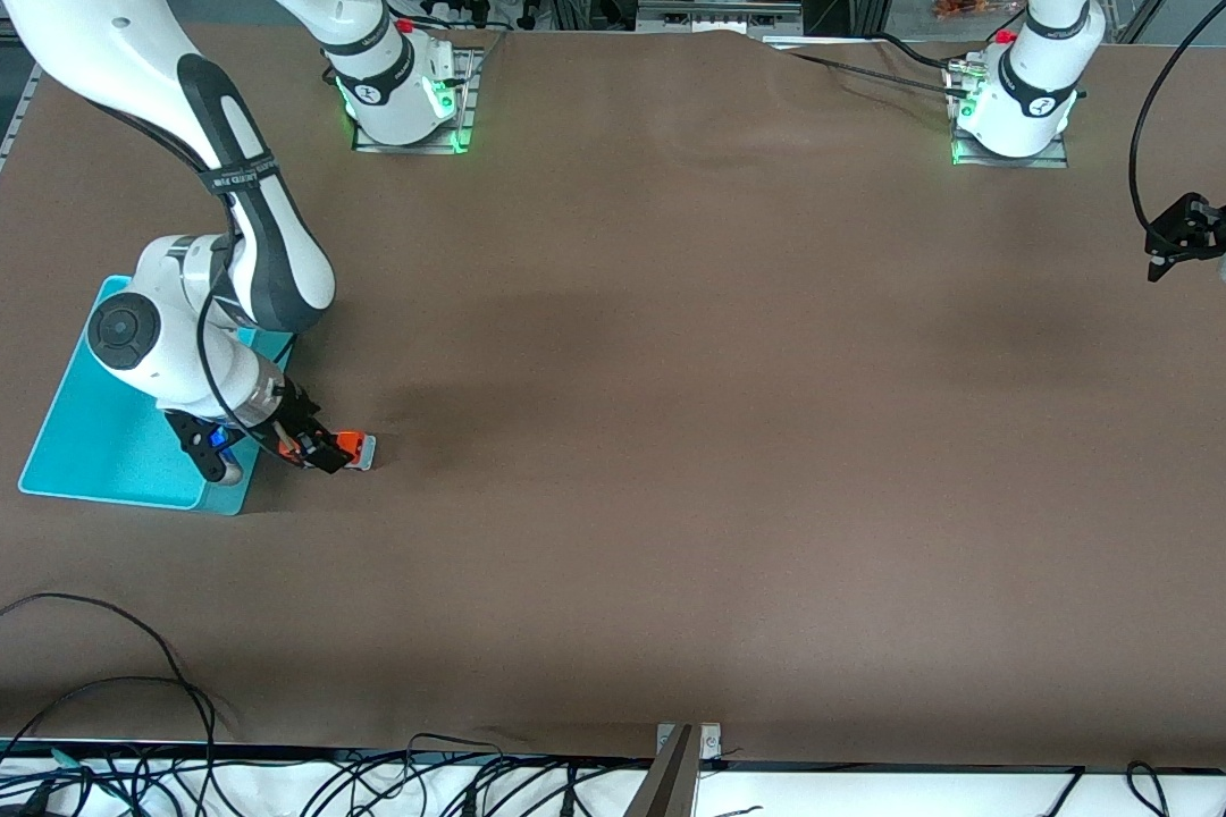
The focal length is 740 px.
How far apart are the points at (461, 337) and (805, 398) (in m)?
0.536
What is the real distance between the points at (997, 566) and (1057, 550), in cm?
9.1
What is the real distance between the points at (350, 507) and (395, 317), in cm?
30.3
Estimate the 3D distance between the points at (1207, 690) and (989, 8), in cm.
198.1
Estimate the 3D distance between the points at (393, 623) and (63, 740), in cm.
45.4
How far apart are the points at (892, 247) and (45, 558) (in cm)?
132.0
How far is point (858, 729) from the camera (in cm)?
96.5
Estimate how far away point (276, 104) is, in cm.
128.3
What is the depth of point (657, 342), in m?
1.141
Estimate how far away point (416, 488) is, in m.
1.066
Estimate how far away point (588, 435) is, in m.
1.092
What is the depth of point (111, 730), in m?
0.960
